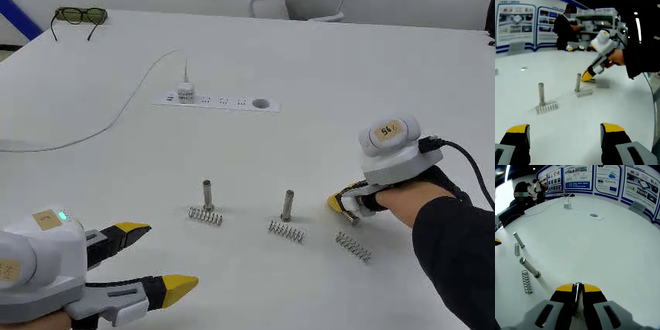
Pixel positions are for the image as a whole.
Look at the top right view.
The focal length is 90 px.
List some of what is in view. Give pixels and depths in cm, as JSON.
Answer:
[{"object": "person", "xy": [566, 25], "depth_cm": 130.4}]

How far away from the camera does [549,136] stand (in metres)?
0.138

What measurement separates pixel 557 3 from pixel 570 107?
9.572 ft

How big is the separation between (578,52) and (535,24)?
1.559 m

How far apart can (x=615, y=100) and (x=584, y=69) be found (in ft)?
0.927

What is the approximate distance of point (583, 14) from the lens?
2342 mm

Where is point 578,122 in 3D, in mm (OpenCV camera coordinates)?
(3, 82, 180)

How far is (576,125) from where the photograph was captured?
0.564ft

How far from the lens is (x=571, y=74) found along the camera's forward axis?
1.404 feet

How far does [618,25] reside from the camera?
230.0 centimetres

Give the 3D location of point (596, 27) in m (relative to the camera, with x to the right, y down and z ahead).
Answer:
(0.861, -2.246, 3.281)

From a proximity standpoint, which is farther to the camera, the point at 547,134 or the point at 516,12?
the point at 516,12

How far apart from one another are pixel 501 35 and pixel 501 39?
90 mm

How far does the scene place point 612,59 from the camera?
0.295 m

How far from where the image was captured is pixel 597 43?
0.284 meters

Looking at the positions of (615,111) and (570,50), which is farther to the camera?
(570,50)

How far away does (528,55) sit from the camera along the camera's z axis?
790mm
